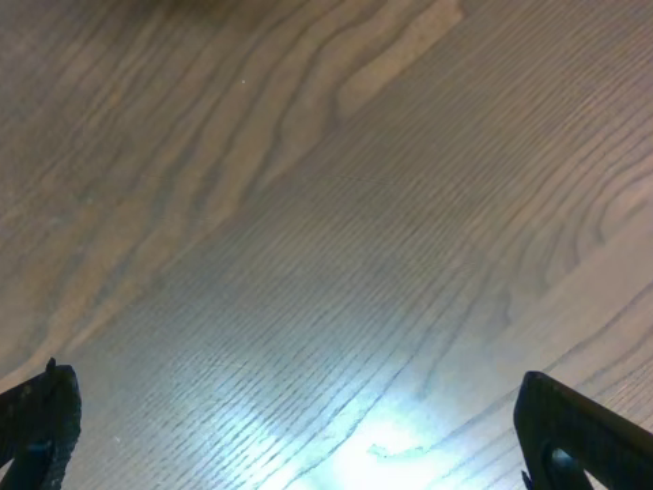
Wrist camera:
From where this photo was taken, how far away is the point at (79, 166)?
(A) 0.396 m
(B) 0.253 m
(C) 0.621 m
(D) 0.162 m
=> B
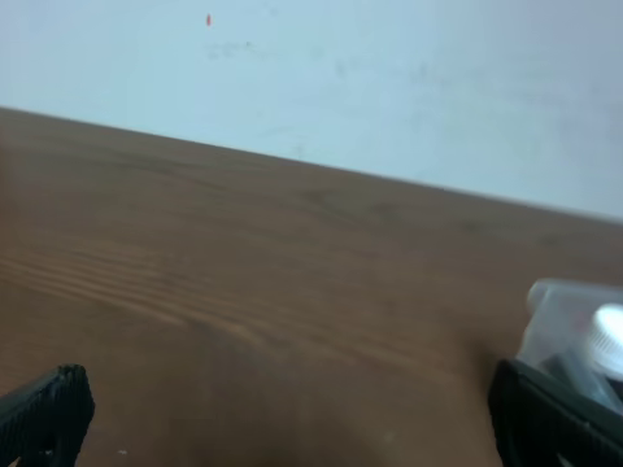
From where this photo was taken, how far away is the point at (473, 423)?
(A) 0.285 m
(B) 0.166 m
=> A
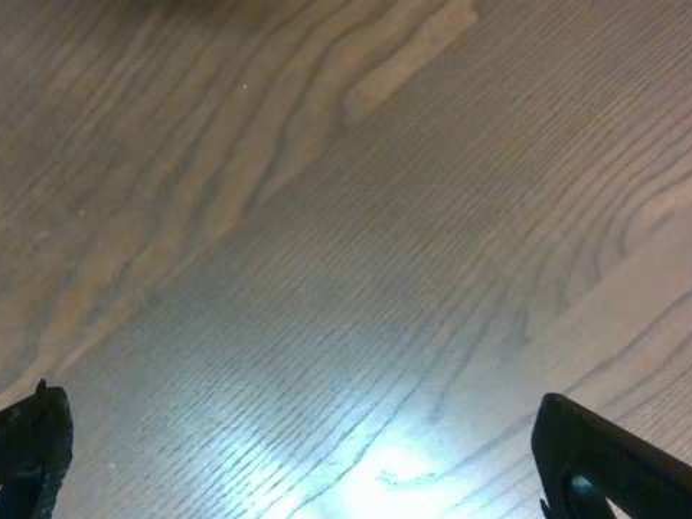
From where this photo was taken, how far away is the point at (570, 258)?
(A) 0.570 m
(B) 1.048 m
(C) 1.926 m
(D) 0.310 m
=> D
